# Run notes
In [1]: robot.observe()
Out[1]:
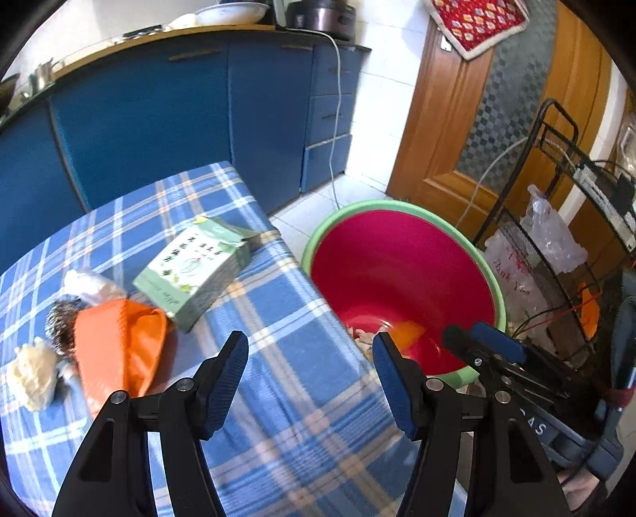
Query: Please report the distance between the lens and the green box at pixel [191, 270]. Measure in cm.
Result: 16.5
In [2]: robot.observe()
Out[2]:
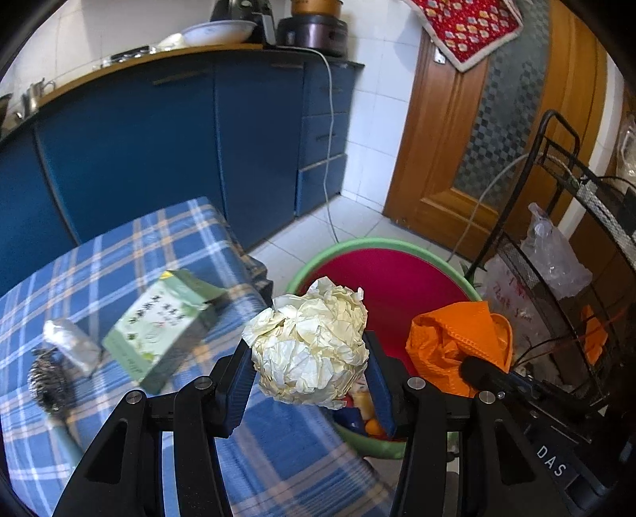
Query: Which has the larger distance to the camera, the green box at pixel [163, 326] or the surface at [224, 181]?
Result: surface at [224, 181]
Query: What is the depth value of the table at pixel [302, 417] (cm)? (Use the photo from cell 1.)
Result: 13.3
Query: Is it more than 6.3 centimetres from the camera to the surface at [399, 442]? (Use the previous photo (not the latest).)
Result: yes
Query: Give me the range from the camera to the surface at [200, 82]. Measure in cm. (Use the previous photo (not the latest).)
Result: 42.9
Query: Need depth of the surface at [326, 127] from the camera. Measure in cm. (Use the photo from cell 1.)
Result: 98.3
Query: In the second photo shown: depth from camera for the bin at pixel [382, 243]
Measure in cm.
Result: 29.2
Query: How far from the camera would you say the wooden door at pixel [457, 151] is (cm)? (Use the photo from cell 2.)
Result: 81.5
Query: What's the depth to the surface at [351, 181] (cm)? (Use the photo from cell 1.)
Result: 133.4
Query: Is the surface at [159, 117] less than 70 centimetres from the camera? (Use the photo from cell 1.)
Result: yes
